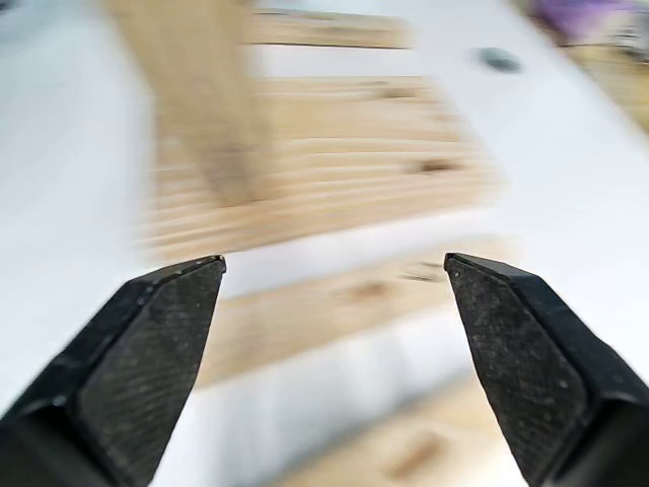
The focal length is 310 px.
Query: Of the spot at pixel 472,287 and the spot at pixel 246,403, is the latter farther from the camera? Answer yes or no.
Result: yes
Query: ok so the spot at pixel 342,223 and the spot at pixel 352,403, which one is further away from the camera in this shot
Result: the spot at pixel 342,223
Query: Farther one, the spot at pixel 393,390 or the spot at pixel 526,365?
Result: the spot at pixel 393,390
